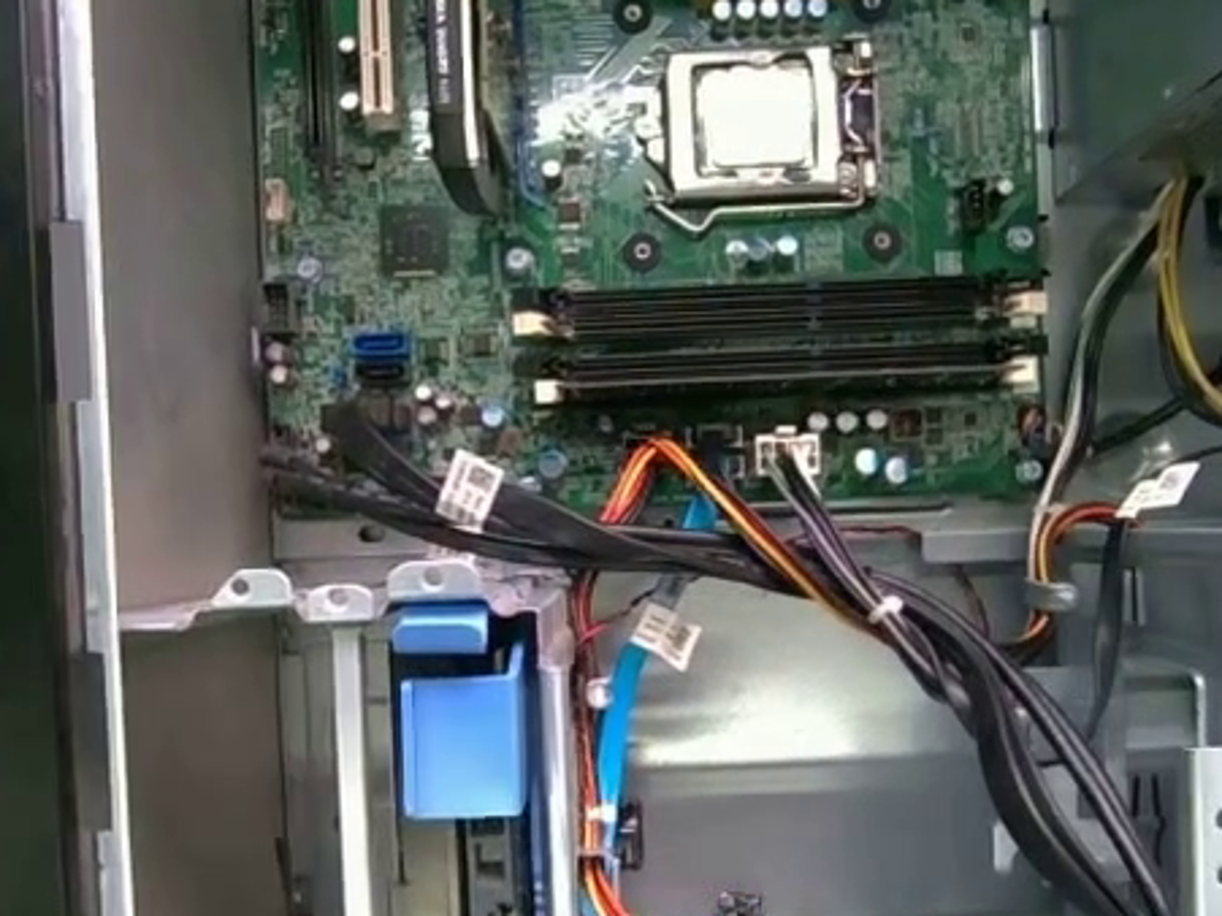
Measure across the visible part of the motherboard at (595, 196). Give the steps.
Real size: about 24.2 cm
Edge pixels: (264, 196), (1036, 196)
Size in the image = 1036 - 264 = 772 px
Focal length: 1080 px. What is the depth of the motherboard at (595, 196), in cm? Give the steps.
Distance from the camera = focal length * real size / size in the image = 1080 * 24.2 / 772 = 33.9 cm
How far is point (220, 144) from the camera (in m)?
0.310
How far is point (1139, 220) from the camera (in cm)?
34.2
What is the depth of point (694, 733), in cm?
35.6
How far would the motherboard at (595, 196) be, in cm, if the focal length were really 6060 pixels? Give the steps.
Distance from the camera = focal length * real size / size in the image = 6060 * 24.2 / 772 = 190.0 cm
